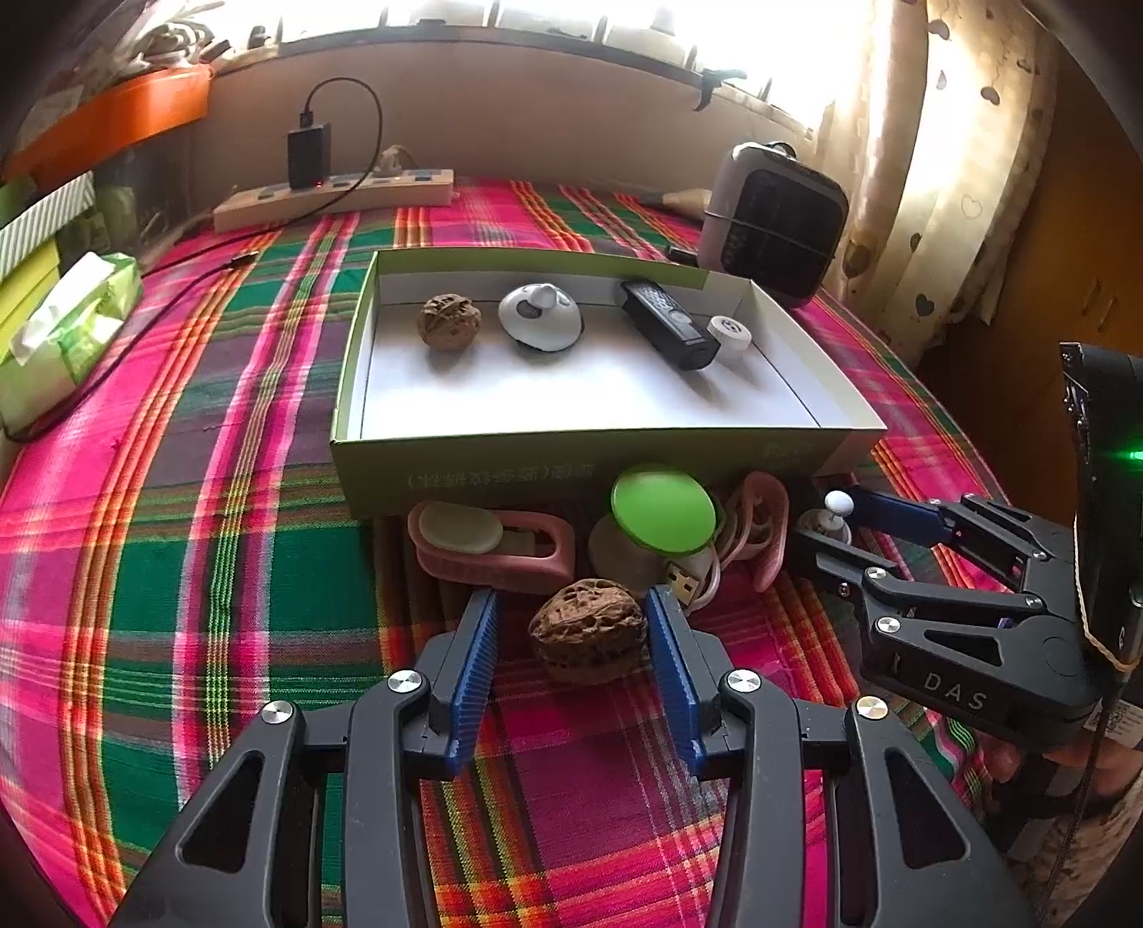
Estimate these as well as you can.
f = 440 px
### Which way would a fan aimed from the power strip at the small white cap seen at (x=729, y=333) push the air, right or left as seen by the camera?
right

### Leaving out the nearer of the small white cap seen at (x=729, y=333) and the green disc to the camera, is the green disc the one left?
no

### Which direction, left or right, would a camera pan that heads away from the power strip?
right

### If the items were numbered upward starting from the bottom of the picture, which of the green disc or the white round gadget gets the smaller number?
the green disc

